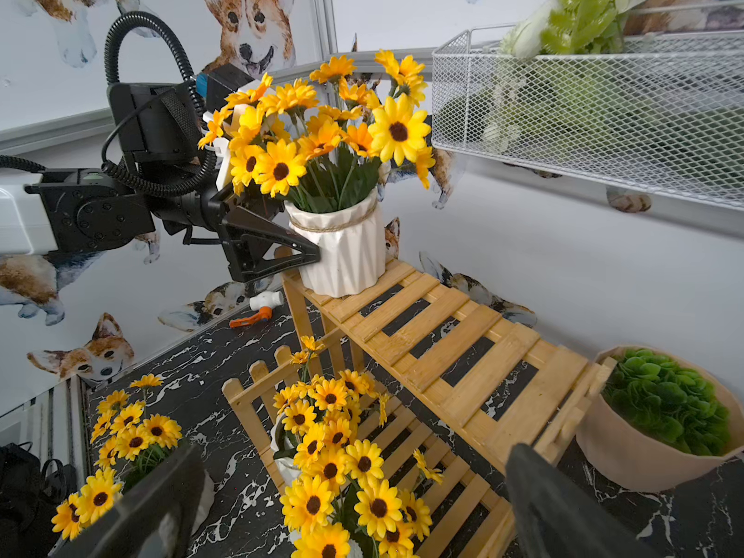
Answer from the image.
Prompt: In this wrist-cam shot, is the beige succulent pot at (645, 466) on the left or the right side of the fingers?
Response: Right

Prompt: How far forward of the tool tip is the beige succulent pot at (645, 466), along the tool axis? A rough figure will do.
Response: 17 cm

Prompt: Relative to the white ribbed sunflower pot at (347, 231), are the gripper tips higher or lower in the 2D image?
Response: Lower

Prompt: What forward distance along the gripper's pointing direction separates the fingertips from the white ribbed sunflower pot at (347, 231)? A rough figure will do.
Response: 19 cm

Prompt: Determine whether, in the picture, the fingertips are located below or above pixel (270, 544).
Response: Above

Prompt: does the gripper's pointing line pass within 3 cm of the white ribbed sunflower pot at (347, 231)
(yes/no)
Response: Yes

